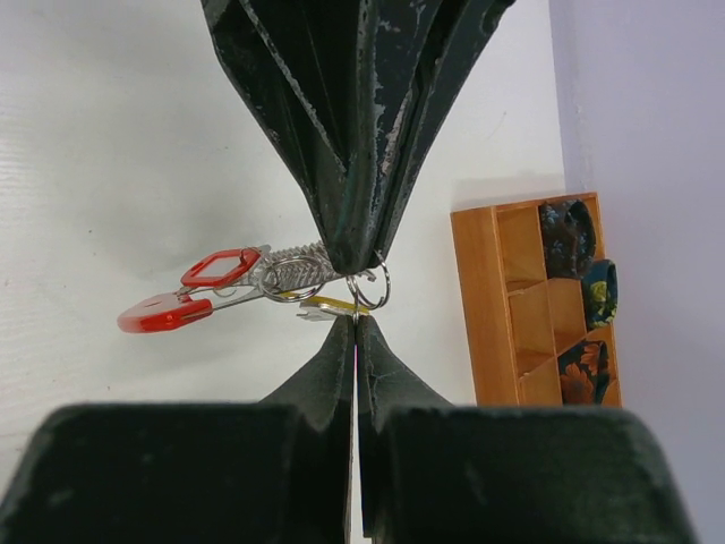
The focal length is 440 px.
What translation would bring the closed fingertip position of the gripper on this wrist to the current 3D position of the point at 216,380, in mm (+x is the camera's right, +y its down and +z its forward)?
(-90, 50, 129)

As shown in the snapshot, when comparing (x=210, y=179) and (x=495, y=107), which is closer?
(x=210, y=179)

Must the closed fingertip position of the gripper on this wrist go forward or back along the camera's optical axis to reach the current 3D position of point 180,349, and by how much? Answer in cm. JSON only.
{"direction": "forward", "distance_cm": 11.5}

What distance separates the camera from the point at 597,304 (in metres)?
0.519

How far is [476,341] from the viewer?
446mm

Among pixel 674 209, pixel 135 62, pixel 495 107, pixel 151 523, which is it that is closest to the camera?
pixel 151 523

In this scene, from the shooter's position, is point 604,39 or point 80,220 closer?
point 80,220

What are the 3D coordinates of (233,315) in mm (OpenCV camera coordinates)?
(-83, 27, 287)

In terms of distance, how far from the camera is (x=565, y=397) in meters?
0.481

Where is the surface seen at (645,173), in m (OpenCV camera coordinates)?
(0.362, -0.128, 0.561)

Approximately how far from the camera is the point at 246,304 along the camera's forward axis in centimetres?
29.3

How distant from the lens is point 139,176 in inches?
9.93

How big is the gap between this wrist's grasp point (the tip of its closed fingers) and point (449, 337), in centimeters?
30.1

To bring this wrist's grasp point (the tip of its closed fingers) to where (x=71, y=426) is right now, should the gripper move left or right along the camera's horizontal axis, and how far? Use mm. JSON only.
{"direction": "left", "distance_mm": 20}

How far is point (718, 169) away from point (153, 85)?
0.589 meters

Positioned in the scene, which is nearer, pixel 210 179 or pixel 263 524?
pixel 263 524

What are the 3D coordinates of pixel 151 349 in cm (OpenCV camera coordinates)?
(-12.2, 4.4, 25.3)

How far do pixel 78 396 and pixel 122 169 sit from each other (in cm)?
12.5

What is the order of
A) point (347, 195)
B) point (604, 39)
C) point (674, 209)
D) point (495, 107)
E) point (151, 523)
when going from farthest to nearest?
1. point (604, 39)
2. point (674, 209)
3. point (495, 107)
4. point (347, 195)
5. point (151, 523)

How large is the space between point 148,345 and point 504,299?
0.302 m

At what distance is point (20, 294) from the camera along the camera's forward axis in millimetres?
215

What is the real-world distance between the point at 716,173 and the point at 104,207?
0.618 m

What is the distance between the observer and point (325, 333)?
1.100ft

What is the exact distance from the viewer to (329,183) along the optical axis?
0.409ft

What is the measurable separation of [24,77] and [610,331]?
641 mm

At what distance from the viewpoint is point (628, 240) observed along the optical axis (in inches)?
23.05

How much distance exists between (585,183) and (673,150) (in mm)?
109
